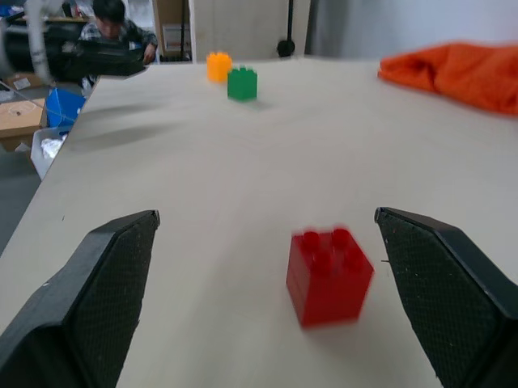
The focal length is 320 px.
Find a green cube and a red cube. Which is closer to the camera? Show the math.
Green cube: pixel (241, 86), depth: about 45.2 cm
Red cube: pixel (329, 270), depth: about 14.2 cm
Comparison: 14.2 < 45.2
Closer to the camera: red cube
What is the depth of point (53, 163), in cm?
28.5
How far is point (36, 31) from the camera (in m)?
0.289
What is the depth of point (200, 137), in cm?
34.3
